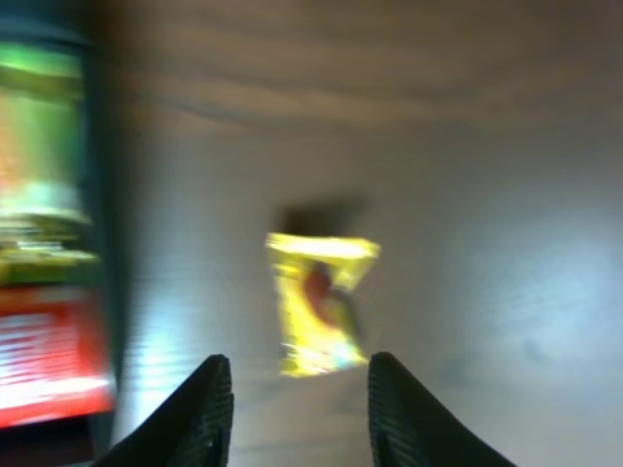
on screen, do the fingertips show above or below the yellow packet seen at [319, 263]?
Below.
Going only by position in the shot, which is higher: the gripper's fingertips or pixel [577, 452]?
The gripper's fingertips.
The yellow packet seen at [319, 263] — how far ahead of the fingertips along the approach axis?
139 mm.
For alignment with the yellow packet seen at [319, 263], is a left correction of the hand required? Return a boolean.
False
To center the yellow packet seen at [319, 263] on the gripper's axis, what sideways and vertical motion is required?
13 mm right; 45 mm down.
